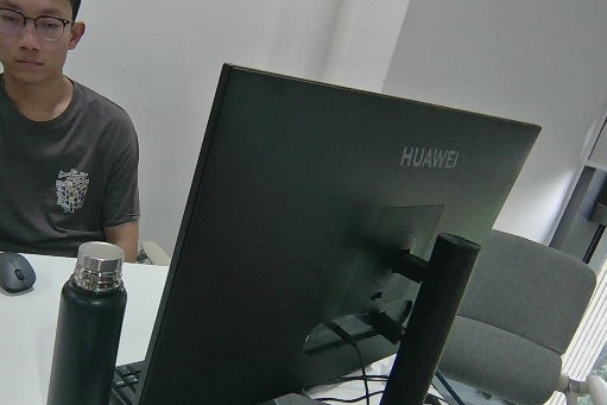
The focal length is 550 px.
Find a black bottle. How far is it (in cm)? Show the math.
Pixel: (93, 296)
Endpoints: (56, 336), (118, 345)
Size in pixels = √((118 - 56)² + (345 - 336)²) = 63 px
Physical size ≈ 6.7 cm
Distance from the camera = focal length · physical size / size in pixels = 550 · 6.7 / 63 = 58.5 cm
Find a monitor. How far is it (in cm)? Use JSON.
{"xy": [320, 178], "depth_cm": 44.9}
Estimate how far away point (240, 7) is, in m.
2.176
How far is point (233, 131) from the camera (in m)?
0.375
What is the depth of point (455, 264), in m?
0.507
